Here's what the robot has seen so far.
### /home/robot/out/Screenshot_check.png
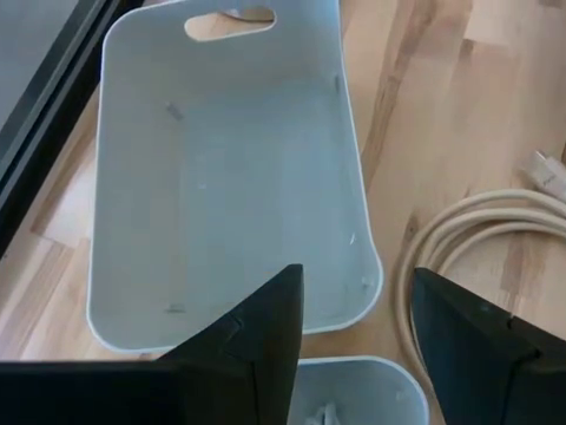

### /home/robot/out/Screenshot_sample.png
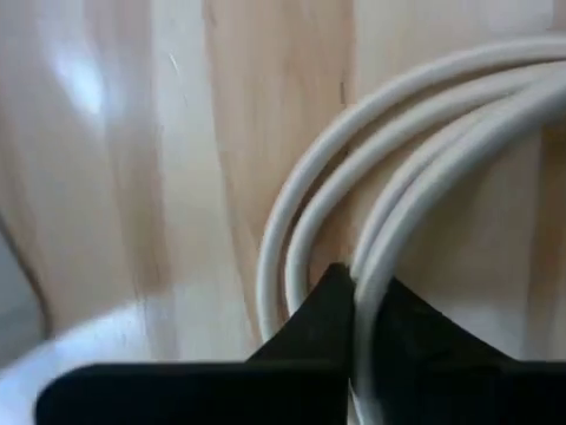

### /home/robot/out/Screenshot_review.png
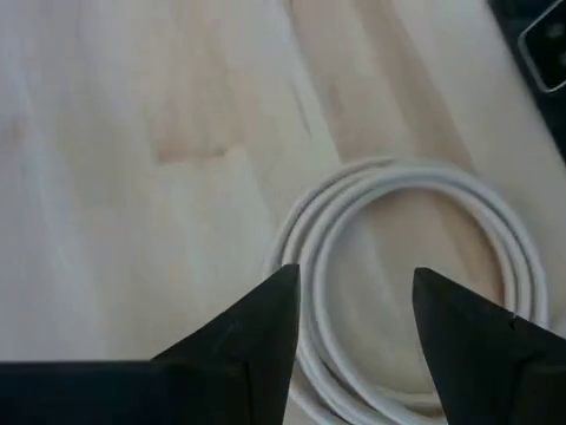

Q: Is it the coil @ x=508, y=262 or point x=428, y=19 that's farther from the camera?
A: Point x=428, y=19
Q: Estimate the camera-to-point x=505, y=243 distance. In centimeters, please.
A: About 20.7 cm
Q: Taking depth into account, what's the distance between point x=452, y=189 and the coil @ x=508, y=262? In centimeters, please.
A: About 5.3 cm
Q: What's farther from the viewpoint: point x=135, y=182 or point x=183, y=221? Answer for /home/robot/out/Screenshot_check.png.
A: Point x=183, y=221
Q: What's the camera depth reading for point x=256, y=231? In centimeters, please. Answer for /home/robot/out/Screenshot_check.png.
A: About 26.7 cm
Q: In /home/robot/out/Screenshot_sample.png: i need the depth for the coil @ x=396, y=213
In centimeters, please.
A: About 8.5 cm
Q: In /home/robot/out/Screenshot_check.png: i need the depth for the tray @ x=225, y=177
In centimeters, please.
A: About 28.4 cm
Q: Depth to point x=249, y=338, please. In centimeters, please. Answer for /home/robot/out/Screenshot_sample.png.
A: About 14.2 cm
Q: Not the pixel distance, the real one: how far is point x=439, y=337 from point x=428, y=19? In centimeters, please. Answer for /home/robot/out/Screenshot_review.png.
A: About 23.7 cm
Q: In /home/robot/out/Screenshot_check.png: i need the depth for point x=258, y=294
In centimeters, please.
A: About 8.7 cm
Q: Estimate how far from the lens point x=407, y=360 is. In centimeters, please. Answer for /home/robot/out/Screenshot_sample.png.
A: About 6.1 cm
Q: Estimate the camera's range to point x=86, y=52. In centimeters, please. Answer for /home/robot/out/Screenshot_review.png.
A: About 20.4 cm
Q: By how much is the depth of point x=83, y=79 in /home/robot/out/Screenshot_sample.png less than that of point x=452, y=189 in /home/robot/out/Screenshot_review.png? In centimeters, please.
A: 6.5 cm
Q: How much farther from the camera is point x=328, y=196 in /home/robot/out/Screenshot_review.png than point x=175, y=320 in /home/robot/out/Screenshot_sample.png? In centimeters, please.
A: 5.1 cm
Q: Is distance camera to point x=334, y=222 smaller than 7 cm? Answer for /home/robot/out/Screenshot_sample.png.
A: No
